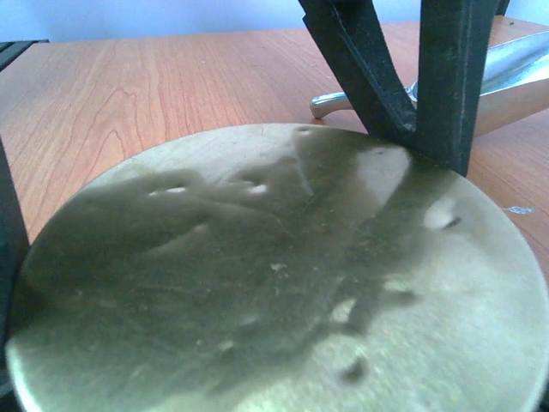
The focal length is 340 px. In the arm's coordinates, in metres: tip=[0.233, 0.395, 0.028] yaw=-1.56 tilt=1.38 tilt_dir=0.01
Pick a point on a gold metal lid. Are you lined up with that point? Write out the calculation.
Gold metal lid: at (277, 268)
Spot straight below the gripper: (278, 324)
Error right in the image ≈ 0.001 m
Error up in the image ≈ -0.022 m (measured in the arm's xy plane; from this camera angle, the point appears above the landing spot)
Image right, in the arm's axes = (cos(yaw), sin(yaw)) = (cos(-1.56), sin(-1.56)) = (0.011, -1.000)
Image up, in the arm's axes = (-sin(yaw), cos(yaw)) = (1.000, 0.011)
Move = error right * image right + error up * image up = 0.001 * (0.011, -1.000) + (-0.022) * (1.000, 0.011) = (-0.022, -0.001) m
Goal = tip + move = (0.233, 0.395) + (-0.022, -0.001) = (0.211, 0.394) m
Length of the move = sqrt((-0.022)^2 + (-0.001)^2) = 0.022 m
Lined up (within 0.02 m)? 0.022 >= 0.02, so no
